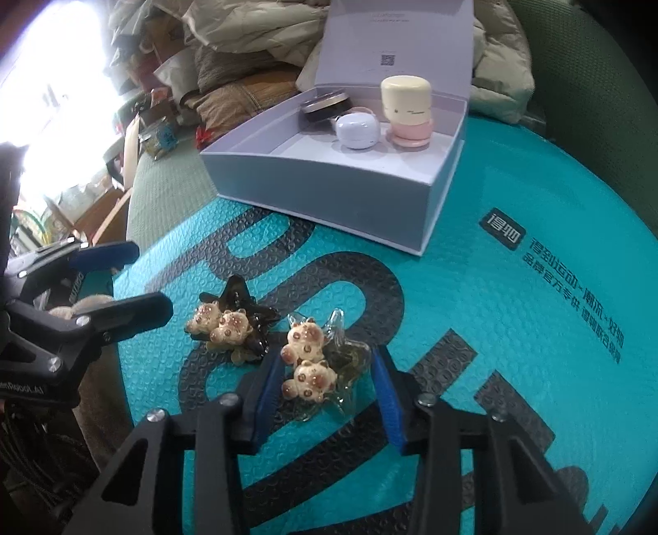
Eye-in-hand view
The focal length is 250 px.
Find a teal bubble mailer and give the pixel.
(514, 329)
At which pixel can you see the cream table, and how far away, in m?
cream table not found
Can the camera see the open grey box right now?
yes
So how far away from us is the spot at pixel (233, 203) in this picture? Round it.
roughly 0.24 m
